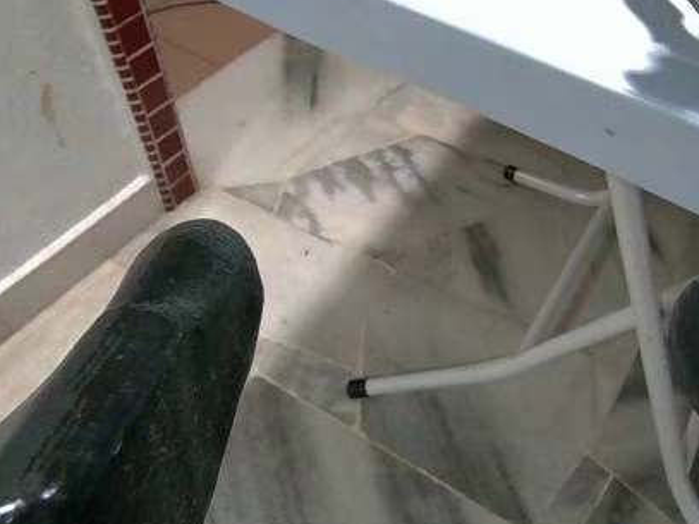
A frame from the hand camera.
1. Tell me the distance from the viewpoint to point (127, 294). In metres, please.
0.083 metres.
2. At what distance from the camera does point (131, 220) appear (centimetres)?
110.5 centimetres.
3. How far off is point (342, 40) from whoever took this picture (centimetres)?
32.4 centimetres.
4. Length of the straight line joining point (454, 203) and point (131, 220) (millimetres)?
505 millimetres.
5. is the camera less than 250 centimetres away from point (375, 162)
Yes.
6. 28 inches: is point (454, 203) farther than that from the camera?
Yes.
